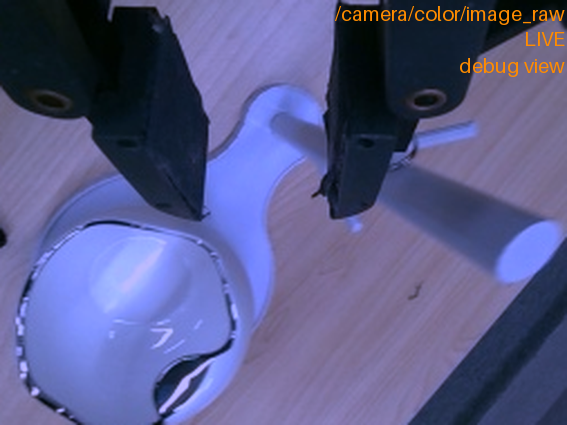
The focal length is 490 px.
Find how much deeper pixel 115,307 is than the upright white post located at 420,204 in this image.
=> About 7.7 inches.
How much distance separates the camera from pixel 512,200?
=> About 16.9 inches.
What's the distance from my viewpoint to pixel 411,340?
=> About 17.6 inches.
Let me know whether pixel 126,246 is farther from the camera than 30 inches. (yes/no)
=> No.
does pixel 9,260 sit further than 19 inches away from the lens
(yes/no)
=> No.
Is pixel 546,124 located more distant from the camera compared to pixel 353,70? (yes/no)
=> Yes.
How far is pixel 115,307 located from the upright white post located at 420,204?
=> About 10.4 inches.
